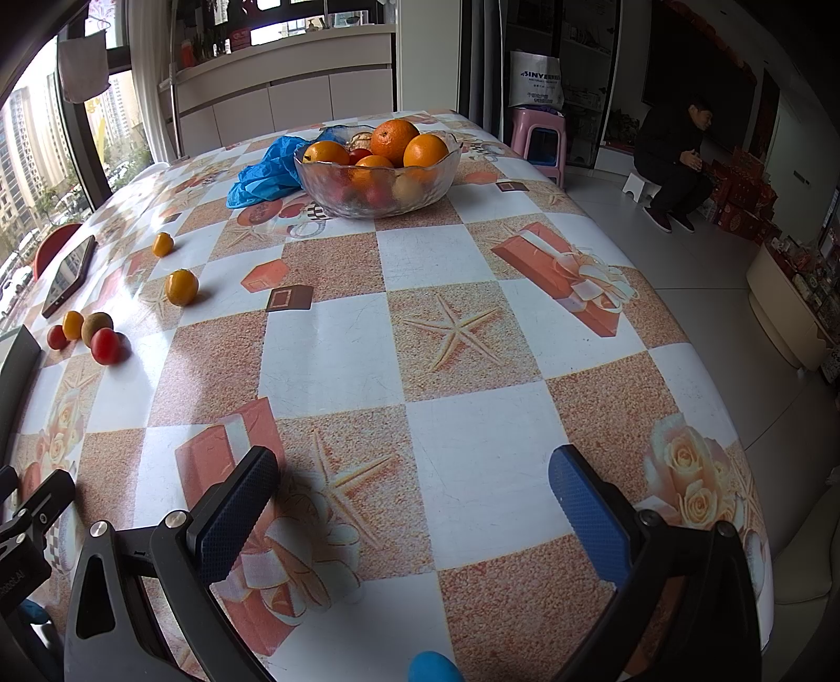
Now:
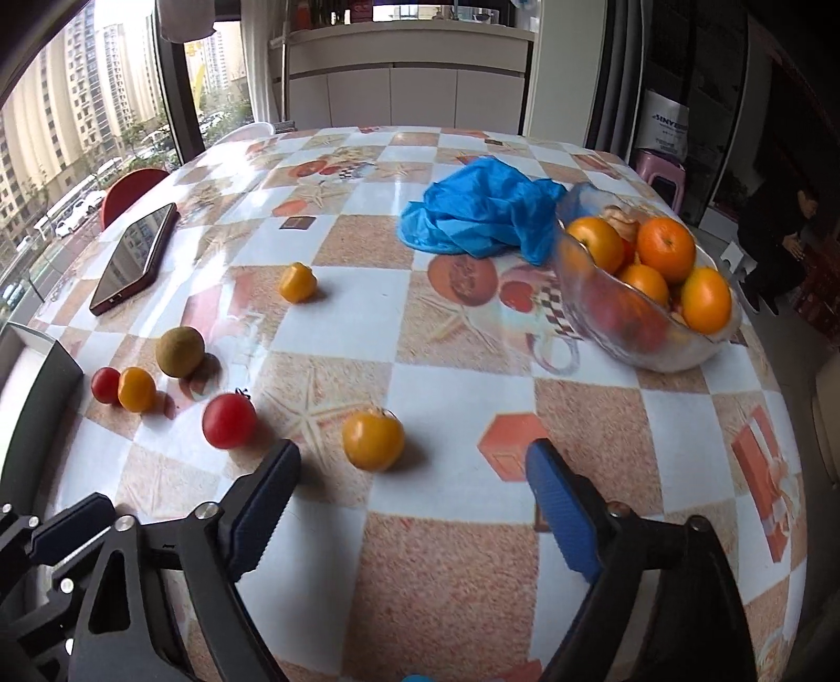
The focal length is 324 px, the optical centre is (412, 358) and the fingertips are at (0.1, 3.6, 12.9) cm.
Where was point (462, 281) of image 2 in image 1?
[256, 215]
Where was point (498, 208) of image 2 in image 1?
[277, 164]
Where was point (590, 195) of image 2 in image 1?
[341, 132]
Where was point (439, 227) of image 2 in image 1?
[246, 190]
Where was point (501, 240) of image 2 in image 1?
[287, 185]
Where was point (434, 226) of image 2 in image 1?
[243, 190]
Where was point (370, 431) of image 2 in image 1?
[173, 278]
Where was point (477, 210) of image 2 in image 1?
[266, 170]
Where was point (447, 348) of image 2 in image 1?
[236, 247]
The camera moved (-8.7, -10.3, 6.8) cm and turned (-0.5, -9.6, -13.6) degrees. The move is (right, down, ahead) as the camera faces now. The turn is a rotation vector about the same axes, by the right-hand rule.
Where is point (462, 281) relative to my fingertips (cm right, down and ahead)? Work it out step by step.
In image 1: (256, 215)
Lens distortion: too large to triangulate
Estimated depth ≈ 17.7 cm
Right of the camera = (x − centre x) × depth / focal length = (462 − 412) × 17.7 / 324 = 2.7 cm
Down from the camera = (y − centre y) × depth / focal length = (281 − 358) × 17.7 / 324 = -4.2 cm
Offset = (right, down, depth) − fingertips = (2.7, -4.2, 17.7) − (0.1, 3.6, 12.9) = (2.6, -7.8, 4.8) cm
Between the fingers? no
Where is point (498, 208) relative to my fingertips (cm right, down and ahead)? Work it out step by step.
In image 1: (277, 164)
Lens distortion: too large to triangulate
Estimated depth ≈ 17.2 cm
Right of the camera ≈ 5.1 cm
Down from the camera ≈ -8.9 cm
Offset = (right, down, depth) − fingertips = (5.1, -8.9, 17.2) − (0.1, 3.6, 12.9) = (5.0, -12.5, 4.3) cm
Between the fingers? no
